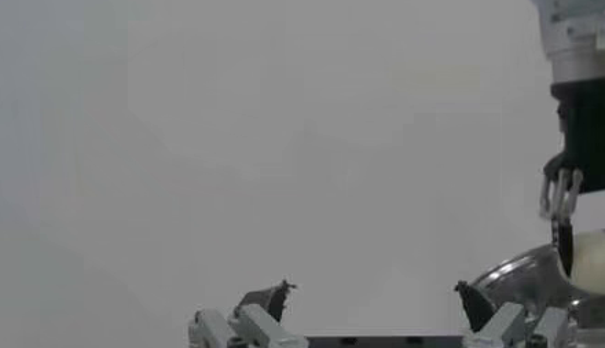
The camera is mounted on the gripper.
Operator: Camera distance of the baozi at 602,264?
Robot: The camera is 393 mm from the baozi at 602,264.
Operator: Checking: how far is point 374,252 from my camera right now?
Robot: Roughly 688 mm from the viewpoint.
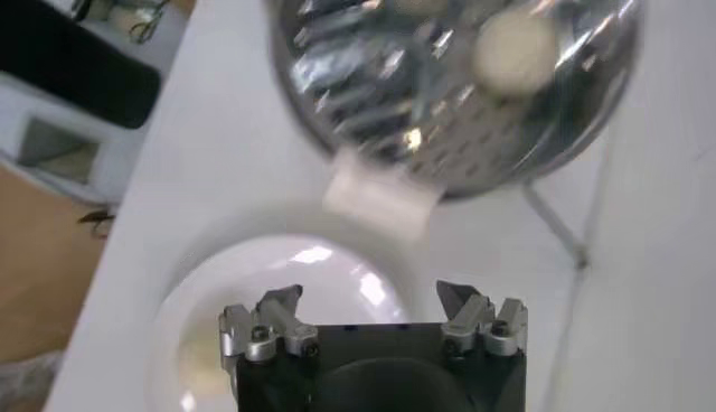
Operator: Camera distance of point 577,348?
Robot: The camera is 497 mm from point 577,348.
Operator: Checking: how far is the steamer at 448,78 from my camera right now?
Robot: Roughly 338 mm from the viewpoint.
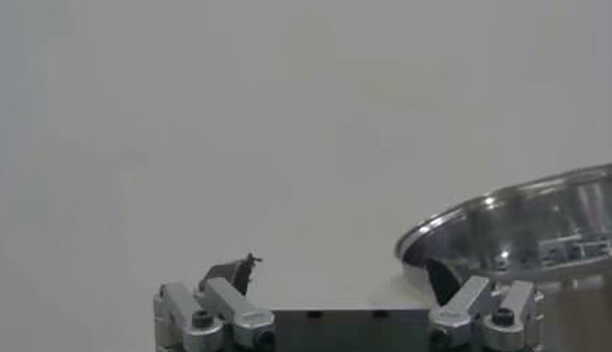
Operator: Camera distance of point 13,17?
Robot: The camera is 620 mm from point 13,17.
Operator: Checking: how far is the steamer at 604,243 from my camera right now?
Robot: Roughly 470 mm from the viewpoint.
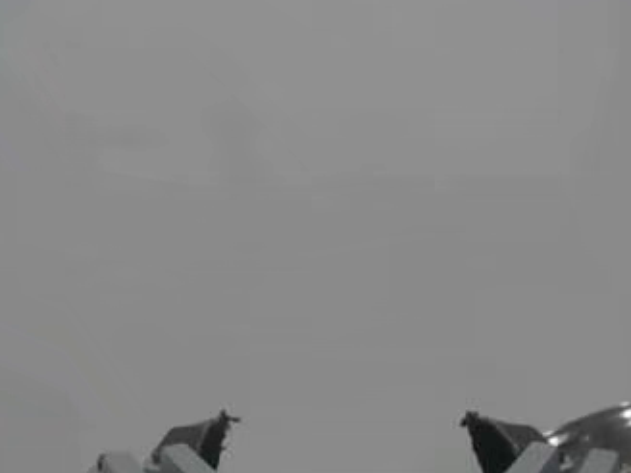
Operator: Camera distance of point 135,35?
Robot: The camera is 697 mm from point 135,35.
Operator: Checking: how far is point 226,133 from my camera right now?
Robot: Roughly 696 mm from the viewpoint.
